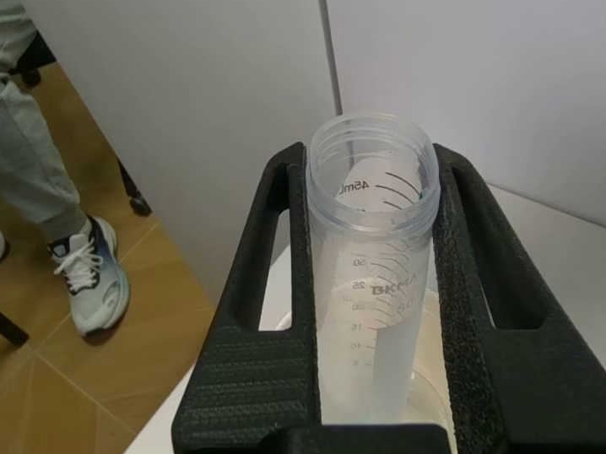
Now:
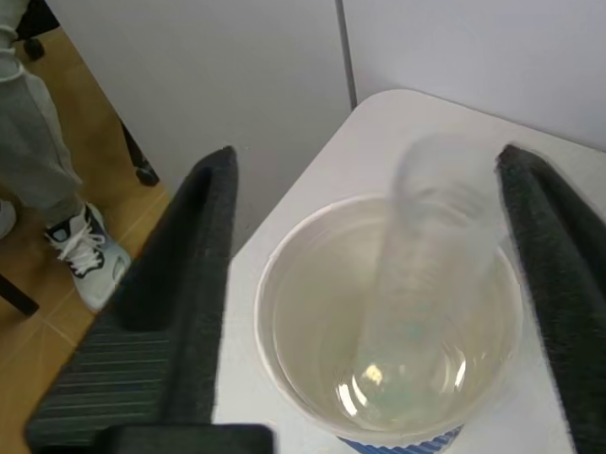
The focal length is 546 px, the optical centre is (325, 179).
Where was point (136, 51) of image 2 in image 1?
[133, 96]
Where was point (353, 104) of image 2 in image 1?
[343, 159]
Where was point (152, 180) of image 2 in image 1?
[145, 210]
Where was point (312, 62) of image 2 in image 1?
[304, 119]
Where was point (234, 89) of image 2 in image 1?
[228, 138]
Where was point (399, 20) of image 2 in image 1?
[387, 90]
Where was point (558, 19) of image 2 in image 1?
[534, 101]
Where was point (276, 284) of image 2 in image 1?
hidden
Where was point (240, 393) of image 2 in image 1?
hidden
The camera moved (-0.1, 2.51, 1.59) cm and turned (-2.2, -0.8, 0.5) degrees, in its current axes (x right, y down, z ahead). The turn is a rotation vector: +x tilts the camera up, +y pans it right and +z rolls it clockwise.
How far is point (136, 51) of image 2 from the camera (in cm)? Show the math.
Same point in image 1: (133, 96)
Lens distortion: small
Corrected for the turn = (133, 96) rotated by (2.2, 0.8, -0.5) degrees = (139, 77)
Shift in y = 77 − 51 = 26 px
Pixels from centre = 77 − 179 = -102 px
Depth = (focal length × move down − pixels from centre × move ahead) ÷ shift = (546 × 2.51 − (-102) × 1.59) ÷ 26 = (1370.46 − (-162.18)) ÷ 26 = 1532.64 ÷ 26 = 58.9 cm
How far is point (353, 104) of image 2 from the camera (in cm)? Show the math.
Same point in image 1: (343, 159)
Lens distortion: small
Corrected for the turn = (343, 159) rotated by (2.2, 0.8, -0.5) degrees = (350, 138)
Shift in y = 138 − 104 = 34 px
Pixels from centre = 138 − 179 = -41 px
Depth = (focal length × move down − pixels from centre × move ahead) ÷ shift = (546 × 2.51 − (-41) × 1.59) ÷ 34 = (1370.46 − (-65.19)) ÷ 34 = 1435.65 ÷ 34 = 42.2 cm
